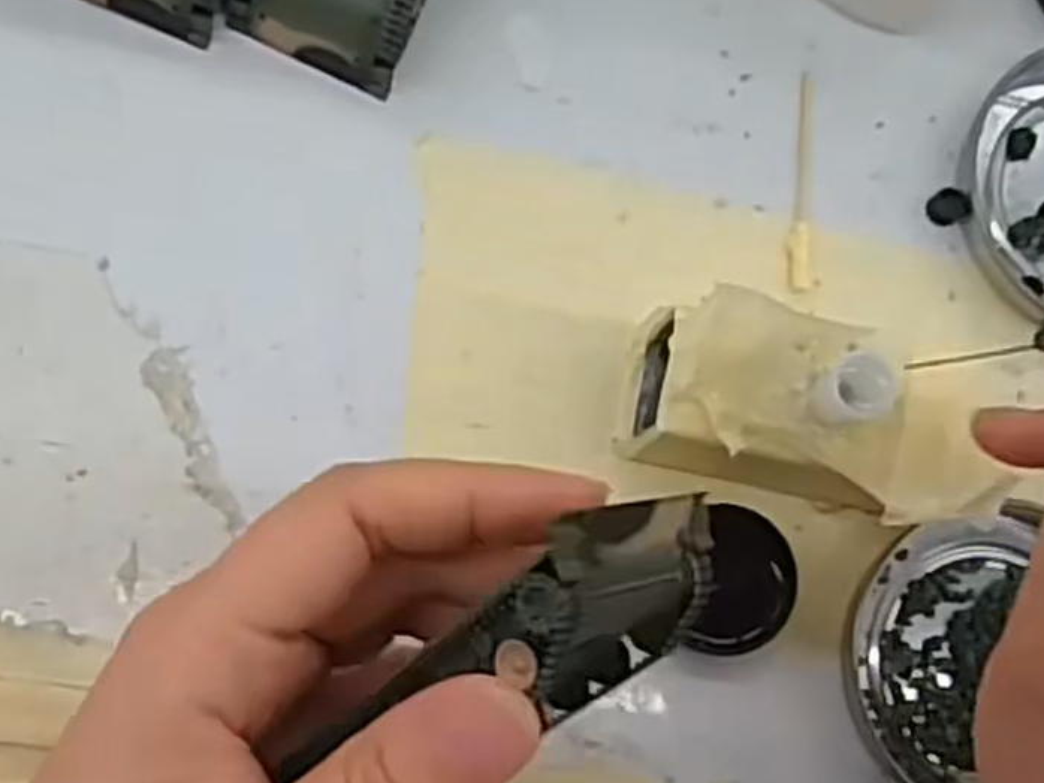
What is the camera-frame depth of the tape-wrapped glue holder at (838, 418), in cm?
26.8
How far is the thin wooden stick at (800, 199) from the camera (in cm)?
29.7
